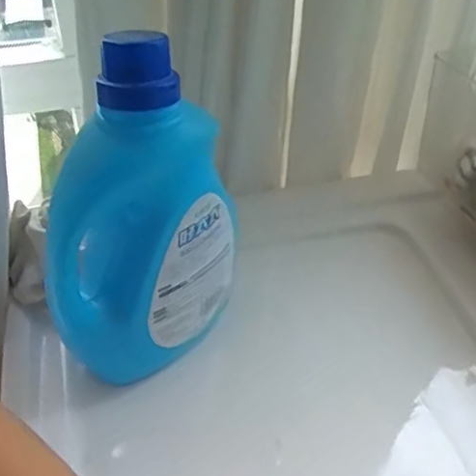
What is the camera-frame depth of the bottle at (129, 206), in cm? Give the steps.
Edges: (140, 30), (140, 380)
Real size parallel to the image plane: about 27.8 cm
Size in the image = 380 - 30 = 350 px
Focal length: about 610 px
Depth = focal length * real size / size in the image = 610 * 27.8 / 350 = 48.5 cm
